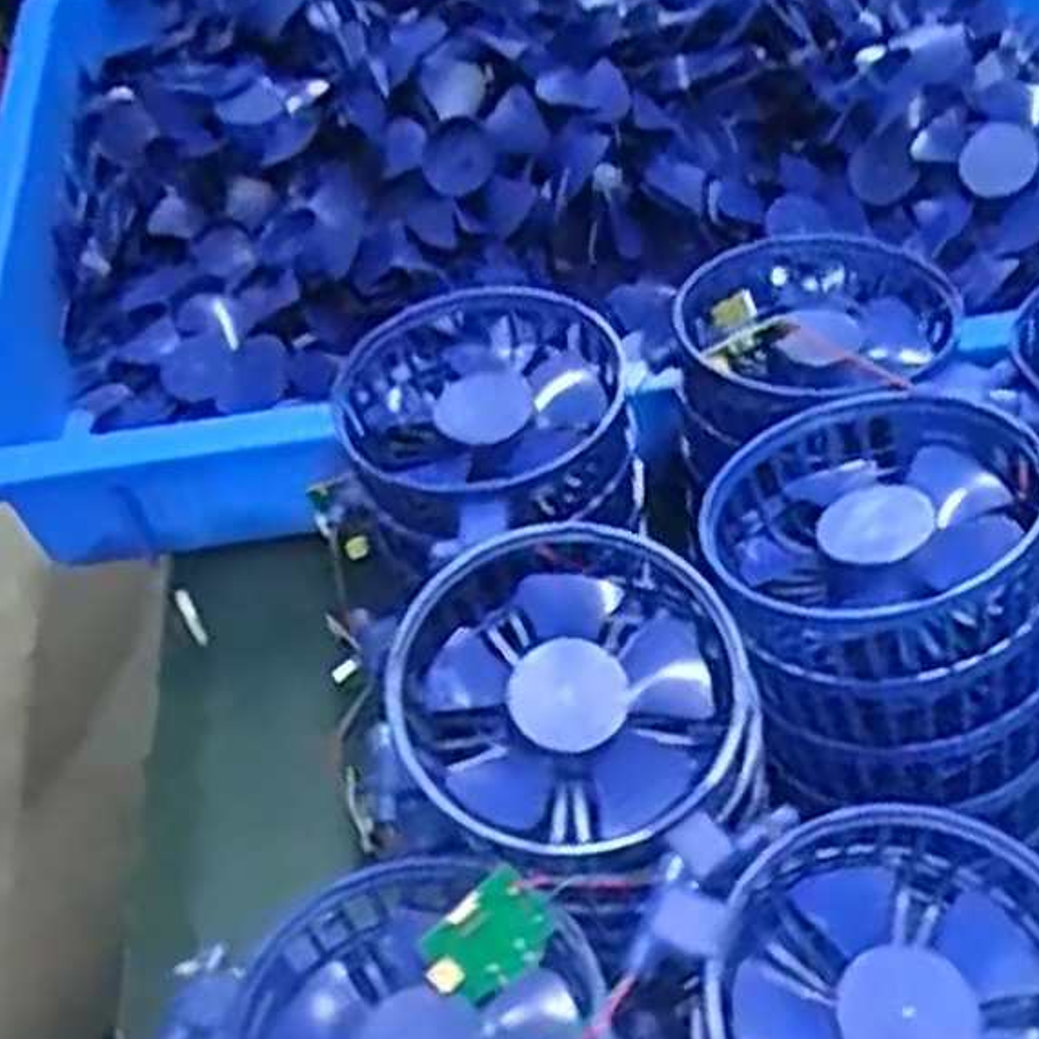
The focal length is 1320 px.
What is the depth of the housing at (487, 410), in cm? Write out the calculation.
Endpoints: (343, 449), (626, 393)
True size ≈ 9.2 cm
Apparent size = √((626 − 343)² + (449 − 393)²) = 288 px
Depth = focal length × true size ÷ apparent size = 1320 × 9.2 ÷ 288 = 42.2 cm
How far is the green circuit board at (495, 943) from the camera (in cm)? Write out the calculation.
Endpoints: (437, 991), (541, 894)
True size ≈ 3.4 cm
Apparent size = √((541 − 437)² + (991 − 894)²) = 142 px
Depth = focal length × true size ÷ apparent size = 1320 × 3.4 ÷ 142 = 31.6 cm
